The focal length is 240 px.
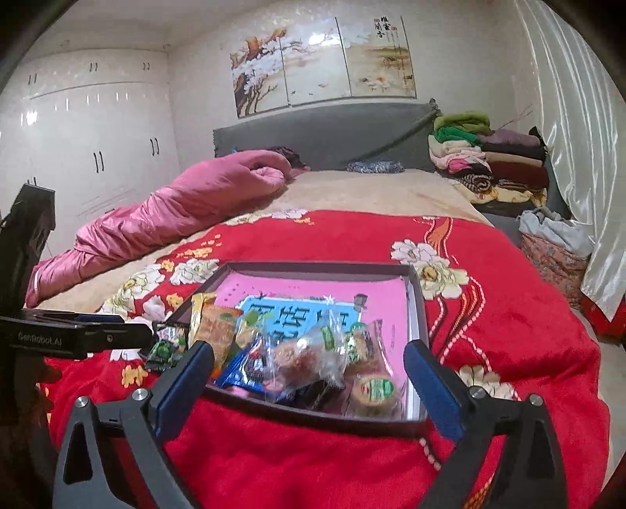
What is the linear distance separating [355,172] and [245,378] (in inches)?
67.35

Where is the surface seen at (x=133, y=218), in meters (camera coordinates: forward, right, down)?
(0.631, -0.596, -0.186)

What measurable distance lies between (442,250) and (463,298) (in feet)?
0.607

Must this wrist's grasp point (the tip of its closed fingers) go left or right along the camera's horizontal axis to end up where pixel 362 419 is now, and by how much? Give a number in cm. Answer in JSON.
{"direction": "right", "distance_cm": 3.5}

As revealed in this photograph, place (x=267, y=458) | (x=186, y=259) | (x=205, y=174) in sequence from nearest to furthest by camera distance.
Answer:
(x=267, y=458), (x=186, y=259), (x=205, y=174)

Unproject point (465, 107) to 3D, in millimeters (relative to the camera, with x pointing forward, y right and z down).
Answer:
(1426, 1397, -1494)

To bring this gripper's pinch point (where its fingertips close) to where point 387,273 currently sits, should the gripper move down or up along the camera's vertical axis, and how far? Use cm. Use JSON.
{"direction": "up", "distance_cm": 3.7}

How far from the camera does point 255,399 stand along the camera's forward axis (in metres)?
0.167

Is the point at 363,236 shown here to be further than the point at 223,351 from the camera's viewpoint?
Yes

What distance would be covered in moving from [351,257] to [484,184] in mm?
1342

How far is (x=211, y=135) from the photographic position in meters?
2.230

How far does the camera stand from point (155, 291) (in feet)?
1.183

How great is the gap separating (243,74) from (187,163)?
4.177ft

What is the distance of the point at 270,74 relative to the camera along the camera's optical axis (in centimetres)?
179.8

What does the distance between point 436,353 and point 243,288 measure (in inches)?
11.30

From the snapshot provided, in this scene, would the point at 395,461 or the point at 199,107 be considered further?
the point at 199,107

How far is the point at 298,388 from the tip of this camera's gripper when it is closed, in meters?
0.065

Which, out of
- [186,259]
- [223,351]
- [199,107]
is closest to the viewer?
[223,351]

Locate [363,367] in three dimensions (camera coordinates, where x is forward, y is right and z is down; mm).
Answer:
(191, 45, 80)

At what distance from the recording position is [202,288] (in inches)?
13.39

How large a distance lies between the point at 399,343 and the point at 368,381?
75mm

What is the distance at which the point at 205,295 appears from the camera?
0.982 feet

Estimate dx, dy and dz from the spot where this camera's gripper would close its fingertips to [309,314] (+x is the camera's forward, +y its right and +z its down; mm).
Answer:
(169, -2, 14)

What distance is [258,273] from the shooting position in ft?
1.280

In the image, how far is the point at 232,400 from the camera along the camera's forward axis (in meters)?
0.175

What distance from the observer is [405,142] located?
1.646m
